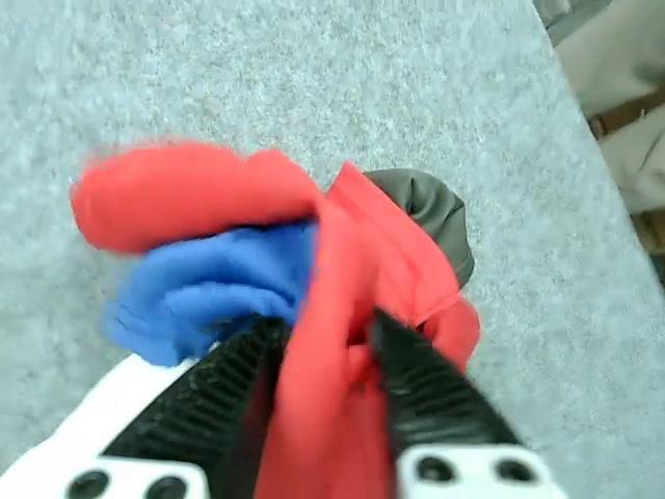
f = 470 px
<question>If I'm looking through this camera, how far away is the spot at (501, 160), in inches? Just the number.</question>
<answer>13</answer>
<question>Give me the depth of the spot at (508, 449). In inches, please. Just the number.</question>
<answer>3</answer>
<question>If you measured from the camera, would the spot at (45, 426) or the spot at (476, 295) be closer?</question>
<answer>spot at (45, 426)</answer>
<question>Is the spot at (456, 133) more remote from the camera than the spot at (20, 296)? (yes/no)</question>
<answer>yes</answer>
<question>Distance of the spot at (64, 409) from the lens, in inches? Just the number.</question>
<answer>10</answer>
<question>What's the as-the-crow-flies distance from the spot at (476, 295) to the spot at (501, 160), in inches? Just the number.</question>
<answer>4</answer>
